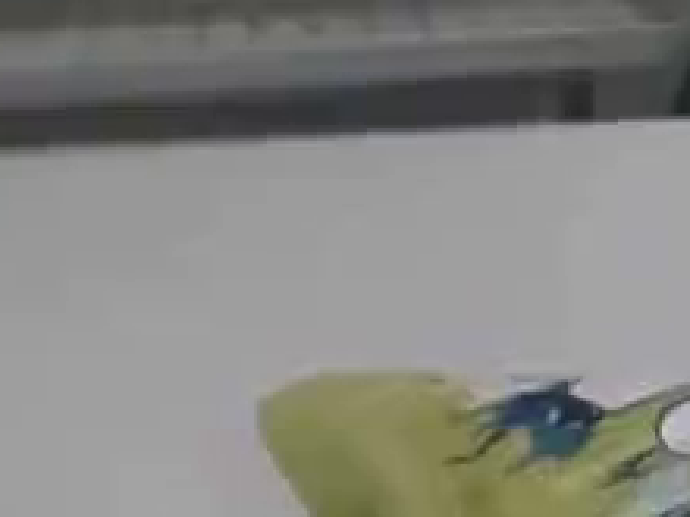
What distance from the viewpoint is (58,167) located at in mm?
568

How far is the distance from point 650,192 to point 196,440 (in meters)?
0.28

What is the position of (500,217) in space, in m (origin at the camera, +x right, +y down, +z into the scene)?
(0.074, -0.019, 0.490)

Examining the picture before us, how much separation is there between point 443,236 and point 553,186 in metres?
0.08

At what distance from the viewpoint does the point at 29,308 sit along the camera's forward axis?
423mm

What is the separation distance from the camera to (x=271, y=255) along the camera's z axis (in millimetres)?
462

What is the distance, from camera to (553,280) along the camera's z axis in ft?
1.42

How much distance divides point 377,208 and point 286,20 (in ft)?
2.22

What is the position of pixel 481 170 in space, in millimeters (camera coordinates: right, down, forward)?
(72, -45, 546)

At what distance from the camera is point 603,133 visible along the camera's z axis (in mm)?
588

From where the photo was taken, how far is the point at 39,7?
3.985ft

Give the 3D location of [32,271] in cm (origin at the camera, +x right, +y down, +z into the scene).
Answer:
(-13.5, 0.6, 45.3)

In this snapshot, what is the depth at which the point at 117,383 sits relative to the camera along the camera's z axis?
367 millimetres

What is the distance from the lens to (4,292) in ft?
1.43

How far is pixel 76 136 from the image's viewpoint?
1.40 m

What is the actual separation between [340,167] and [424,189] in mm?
54

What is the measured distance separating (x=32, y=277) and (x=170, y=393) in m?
0.12
